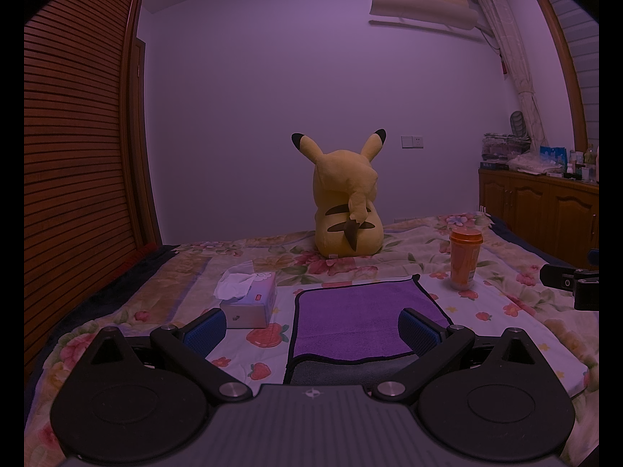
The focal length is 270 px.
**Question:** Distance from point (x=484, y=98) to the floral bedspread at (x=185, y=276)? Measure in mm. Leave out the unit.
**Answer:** 2336

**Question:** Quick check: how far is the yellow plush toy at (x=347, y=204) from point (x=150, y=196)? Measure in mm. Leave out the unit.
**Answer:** 1595

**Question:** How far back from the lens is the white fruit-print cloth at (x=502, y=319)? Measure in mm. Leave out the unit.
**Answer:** 409

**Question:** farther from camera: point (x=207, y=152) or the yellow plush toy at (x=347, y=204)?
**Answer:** point (x=207, y=152)

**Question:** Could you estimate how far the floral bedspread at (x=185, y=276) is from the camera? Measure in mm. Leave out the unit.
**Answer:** 743

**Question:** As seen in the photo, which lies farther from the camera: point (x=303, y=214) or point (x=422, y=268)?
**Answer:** point (x=303, y=214)

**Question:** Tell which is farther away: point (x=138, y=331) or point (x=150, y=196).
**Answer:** point (x=150, y=196)

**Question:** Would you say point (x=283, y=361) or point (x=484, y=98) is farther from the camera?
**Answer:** point (x=484, y=98)

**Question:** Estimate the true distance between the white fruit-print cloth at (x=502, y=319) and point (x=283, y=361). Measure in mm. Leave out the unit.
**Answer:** 412

